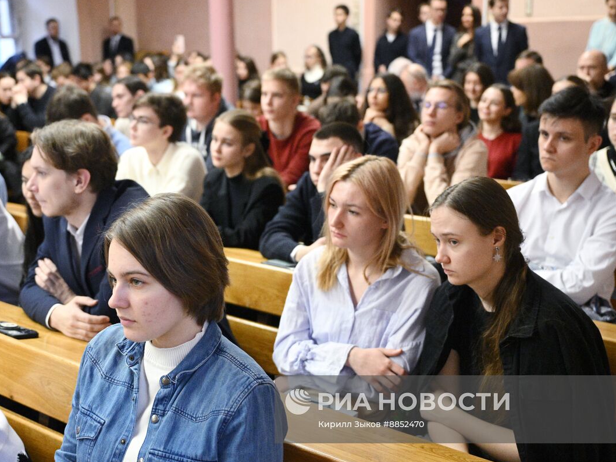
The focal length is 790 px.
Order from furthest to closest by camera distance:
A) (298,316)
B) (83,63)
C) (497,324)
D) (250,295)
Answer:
(83,63) > (250,295) > (298,316) > (497,324)

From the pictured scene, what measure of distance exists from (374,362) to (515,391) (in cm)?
42

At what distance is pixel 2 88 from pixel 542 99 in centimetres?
531

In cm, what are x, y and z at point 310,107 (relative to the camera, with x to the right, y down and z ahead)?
(2, -96, 614)

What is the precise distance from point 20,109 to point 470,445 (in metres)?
6.76

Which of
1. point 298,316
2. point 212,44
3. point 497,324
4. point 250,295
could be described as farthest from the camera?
point 212,44

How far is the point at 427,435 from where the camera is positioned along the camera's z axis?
2.27 metres

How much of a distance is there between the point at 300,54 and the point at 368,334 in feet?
34.3

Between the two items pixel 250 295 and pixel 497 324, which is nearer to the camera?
pixel 497 324

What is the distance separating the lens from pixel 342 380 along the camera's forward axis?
233cm

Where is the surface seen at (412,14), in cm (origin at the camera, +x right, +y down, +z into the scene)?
(159, -331, 1218)

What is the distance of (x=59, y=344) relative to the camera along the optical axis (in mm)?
2303

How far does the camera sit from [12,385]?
228cm

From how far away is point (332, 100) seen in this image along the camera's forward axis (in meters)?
4.76

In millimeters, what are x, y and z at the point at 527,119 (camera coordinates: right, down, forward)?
(1581, -802, 5757)

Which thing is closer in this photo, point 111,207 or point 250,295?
point 111,207

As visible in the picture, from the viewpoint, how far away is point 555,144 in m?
2.92

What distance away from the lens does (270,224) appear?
353cm

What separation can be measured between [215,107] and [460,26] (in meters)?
8.02

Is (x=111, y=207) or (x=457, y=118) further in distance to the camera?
(x=457, y=118)

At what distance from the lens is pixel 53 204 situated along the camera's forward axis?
2526 millimetres

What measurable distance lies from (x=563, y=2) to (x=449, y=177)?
6395mm

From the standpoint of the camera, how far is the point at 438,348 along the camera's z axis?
7.22 feet
